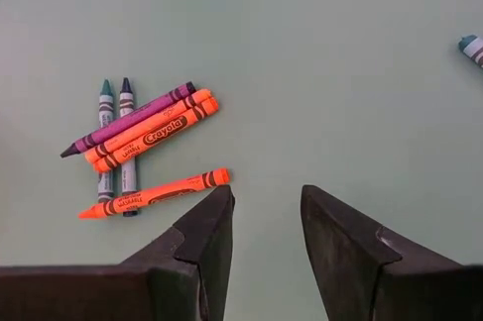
1. In this image, is the orange crayon at column 212, row 178 less than 40 millimeters from the tips of the fingers?
Nope
2. How far is the purple crayon at column 105, row 133 from me, looking through this camera in millimeters? Reply in plain English.
Depth: 195 millimeters.
3. Please report the left/right offset of the purple crayon at column 105, row 133 from the gripper. Measure in millimeters. Reply in plain English.
That's 91 millimeters to the left.
